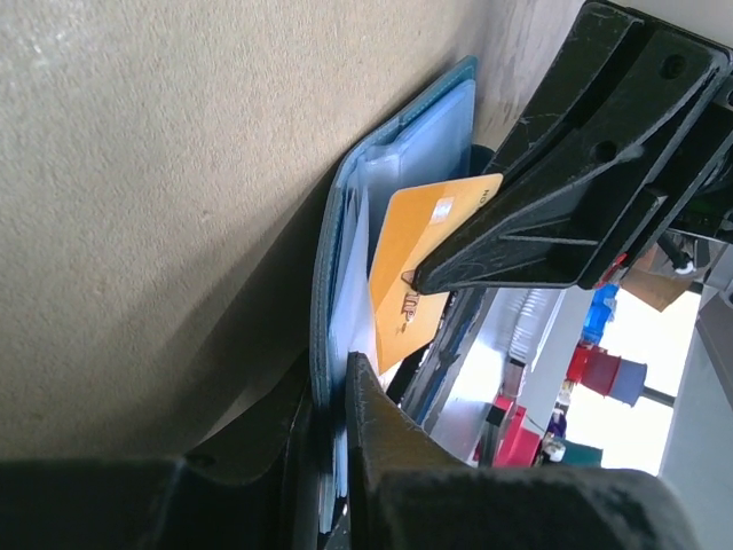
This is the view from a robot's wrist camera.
Relative to my fingertips, how far to the side is the orange-gold card, in centimetres?
Right by 3.1 cm

Forward gap along the gripper's pointing direction between gripper tips and the orange-gold card, in centimetres?
4.5 cm

